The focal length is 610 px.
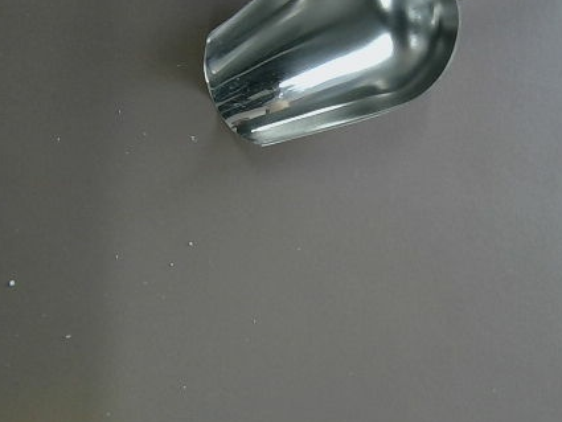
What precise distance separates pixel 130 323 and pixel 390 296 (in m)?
0.160

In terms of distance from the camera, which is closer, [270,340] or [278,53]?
[278,53]

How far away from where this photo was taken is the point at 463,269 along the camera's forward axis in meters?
0.390

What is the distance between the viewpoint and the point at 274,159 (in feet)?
1.222

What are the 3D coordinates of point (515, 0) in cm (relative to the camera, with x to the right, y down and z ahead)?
(15.0, -13.5, 37.7)

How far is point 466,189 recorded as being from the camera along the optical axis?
385 mm

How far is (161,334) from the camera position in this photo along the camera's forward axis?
376 mm

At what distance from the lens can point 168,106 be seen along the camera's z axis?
0.364m

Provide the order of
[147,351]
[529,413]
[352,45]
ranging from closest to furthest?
[352,45]
[147,351]
[529,413]

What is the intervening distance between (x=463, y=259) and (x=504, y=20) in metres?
0.156

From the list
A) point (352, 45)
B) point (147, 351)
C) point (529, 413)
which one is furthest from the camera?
point (529, 413)

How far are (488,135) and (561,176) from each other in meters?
0.058

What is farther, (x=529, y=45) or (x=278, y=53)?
(x=529, y=45)

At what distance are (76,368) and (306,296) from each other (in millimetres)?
141

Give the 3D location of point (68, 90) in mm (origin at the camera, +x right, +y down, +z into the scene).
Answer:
(-122, -69, 358)

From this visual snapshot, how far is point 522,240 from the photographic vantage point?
39.2cm

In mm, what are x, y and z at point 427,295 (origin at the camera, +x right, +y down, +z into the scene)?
(94, 54, 389)

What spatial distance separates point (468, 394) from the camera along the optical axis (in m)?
0.398

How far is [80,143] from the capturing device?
362 millimetres

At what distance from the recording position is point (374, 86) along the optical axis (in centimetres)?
34.5

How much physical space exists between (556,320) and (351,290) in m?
0.142

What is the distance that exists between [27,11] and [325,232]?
0.703ft

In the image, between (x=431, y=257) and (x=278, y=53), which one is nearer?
(x=278, y=53)
